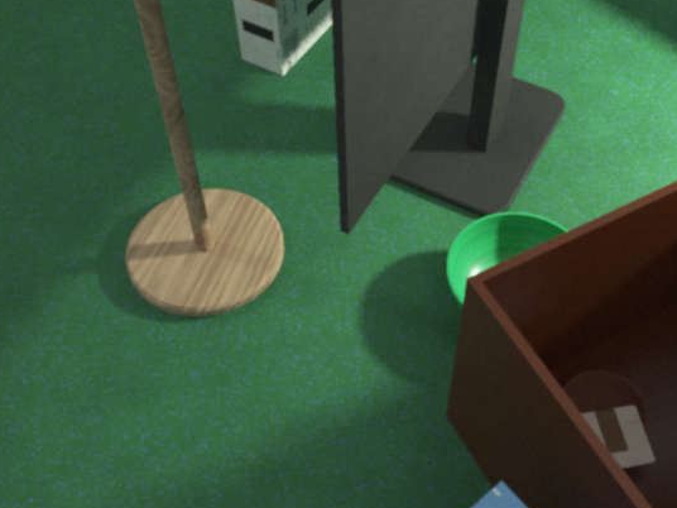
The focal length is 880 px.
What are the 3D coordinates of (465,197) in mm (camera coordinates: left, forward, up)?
(-139, 959, 61)

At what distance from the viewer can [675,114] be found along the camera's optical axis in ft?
3.426

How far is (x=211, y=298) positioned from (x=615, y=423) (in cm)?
40.1

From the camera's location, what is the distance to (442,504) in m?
0.765

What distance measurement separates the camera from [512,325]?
2.012 ft

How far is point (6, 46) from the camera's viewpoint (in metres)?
1.139

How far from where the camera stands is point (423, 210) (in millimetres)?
963

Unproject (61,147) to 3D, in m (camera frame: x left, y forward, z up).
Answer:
(0.311, 1.032, 0.121)

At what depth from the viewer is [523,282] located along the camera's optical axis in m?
0.670

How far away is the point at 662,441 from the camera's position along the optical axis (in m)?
0.788

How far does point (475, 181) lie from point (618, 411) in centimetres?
31.0

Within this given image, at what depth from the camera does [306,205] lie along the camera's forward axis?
97.2 centimetres

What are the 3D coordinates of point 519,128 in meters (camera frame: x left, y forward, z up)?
(-0.213, 1.021, 0.148)

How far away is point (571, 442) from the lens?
1.913ft
